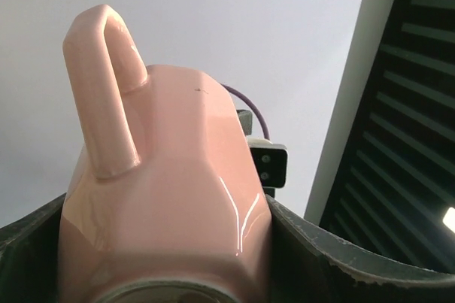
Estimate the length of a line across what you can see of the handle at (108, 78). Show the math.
Physical span ≈ 5.6 cm
Edges: (91, 8), (131, 168)
Span in the image = √((131 − 91)² + (168 − 8)²) = 165 px
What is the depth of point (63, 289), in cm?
9.4
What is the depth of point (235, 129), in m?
0.131
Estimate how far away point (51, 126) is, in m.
0.766
